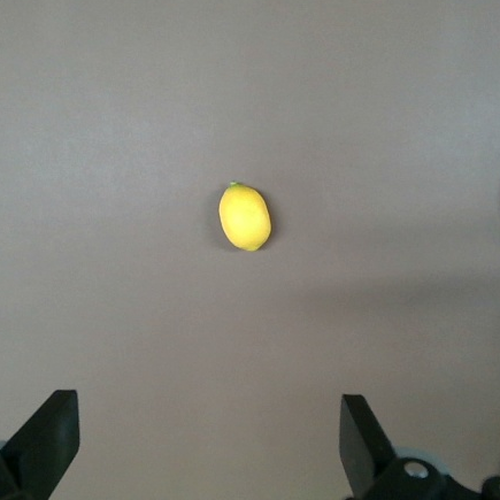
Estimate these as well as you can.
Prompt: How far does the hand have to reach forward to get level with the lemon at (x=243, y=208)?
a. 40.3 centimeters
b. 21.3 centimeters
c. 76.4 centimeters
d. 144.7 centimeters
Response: a

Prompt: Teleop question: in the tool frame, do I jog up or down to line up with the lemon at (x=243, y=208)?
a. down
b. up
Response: b

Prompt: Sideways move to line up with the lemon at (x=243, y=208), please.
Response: Right 1.6 centimeters

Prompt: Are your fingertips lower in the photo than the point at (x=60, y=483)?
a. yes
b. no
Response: b

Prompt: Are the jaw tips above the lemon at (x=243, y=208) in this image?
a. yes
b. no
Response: b

